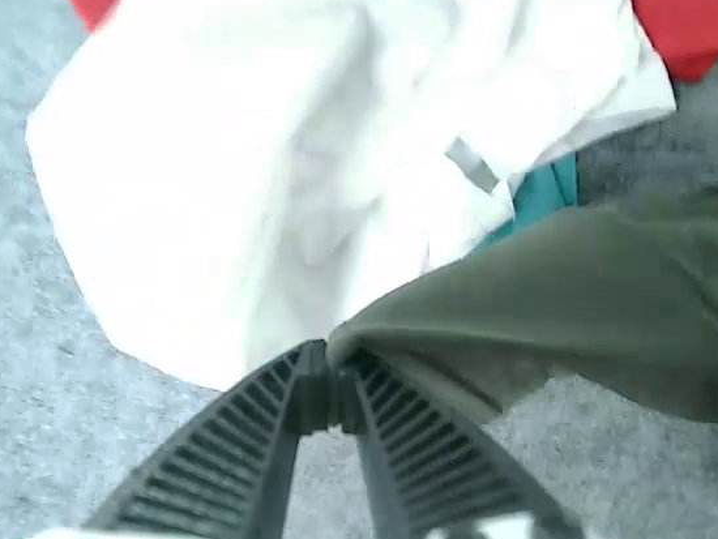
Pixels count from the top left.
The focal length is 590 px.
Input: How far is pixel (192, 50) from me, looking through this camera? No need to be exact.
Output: ~16 centimetres.
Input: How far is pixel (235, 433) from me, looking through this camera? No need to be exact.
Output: ~10 centimetres.
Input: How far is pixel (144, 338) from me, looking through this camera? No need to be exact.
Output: ~17 centimetres.
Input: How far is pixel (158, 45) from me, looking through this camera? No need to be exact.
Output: ~15 centimetres.
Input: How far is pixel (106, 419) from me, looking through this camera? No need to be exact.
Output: ~30 centimetres.
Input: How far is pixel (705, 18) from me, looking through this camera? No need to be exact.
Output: ~23 centimetres.
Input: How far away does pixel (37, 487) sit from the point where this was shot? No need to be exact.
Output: ~31 centimetres.
